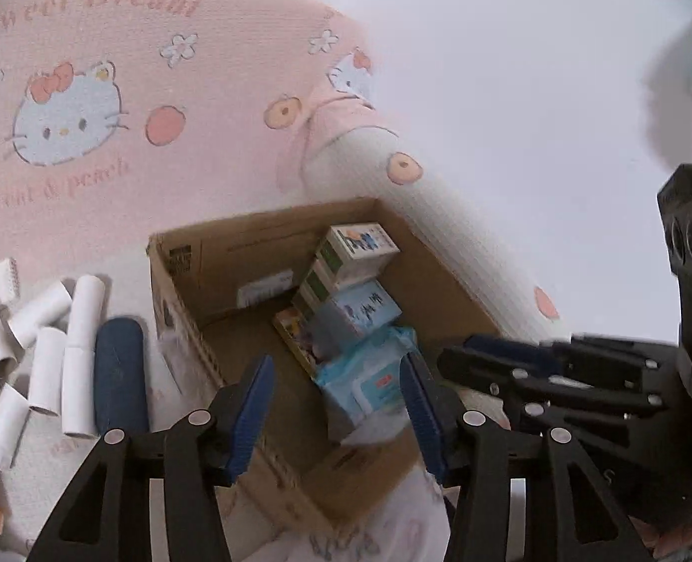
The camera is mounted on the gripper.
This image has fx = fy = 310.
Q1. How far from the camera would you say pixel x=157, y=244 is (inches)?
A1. 8.7 inches

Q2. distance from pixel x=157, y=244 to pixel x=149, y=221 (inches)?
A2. 12.1 inches

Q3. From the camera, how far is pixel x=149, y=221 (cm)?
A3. 45.2 centimetres

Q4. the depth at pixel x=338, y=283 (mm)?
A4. 403 millimetres

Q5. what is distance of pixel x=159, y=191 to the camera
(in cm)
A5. 44.8 centimetres

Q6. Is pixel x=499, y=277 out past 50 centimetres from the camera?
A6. no

